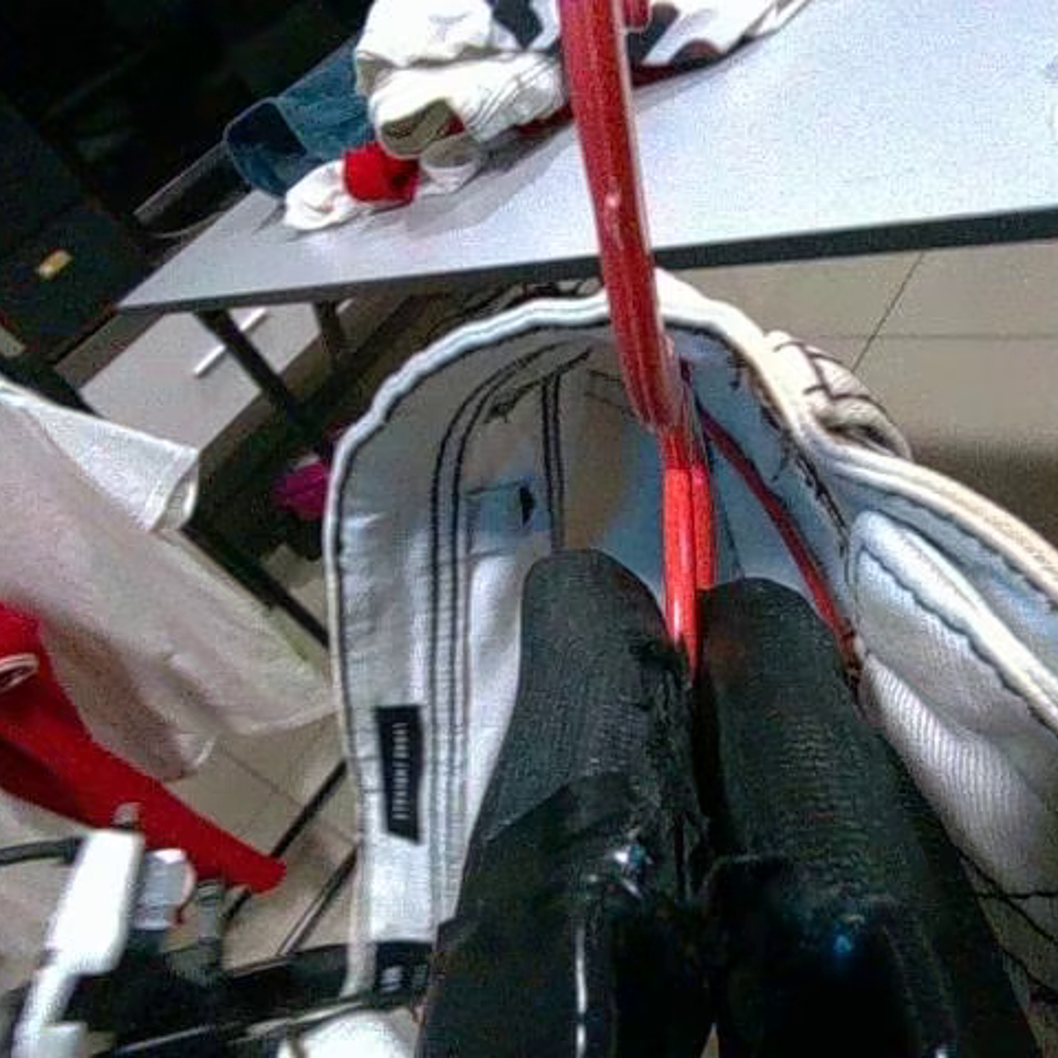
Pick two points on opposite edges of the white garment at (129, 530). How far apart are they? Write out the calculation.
Real size ≈ 21.3 cm
Edges: (42, 625), (195, 460)
Apparent size = √((195 − 42)² + (625 − 460)²) = 225 px
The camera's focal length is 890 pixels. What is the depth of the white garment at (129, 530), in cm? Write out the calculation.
Distance from the camera = focal length × real size ÷ apparent size = 890 × 21.3 ÷ 225 = 84.3 cm
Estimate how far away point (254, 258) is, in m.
0.931
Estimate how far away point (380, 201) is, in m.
0.791
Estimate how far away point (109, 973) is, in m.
0.259
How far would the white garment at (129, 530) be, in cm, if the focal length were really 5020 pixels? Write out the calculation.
Distance from the camera = focal length × real size ÷ apparent size = 5020 × 21.3 ÷ 225 = 475.2 cm
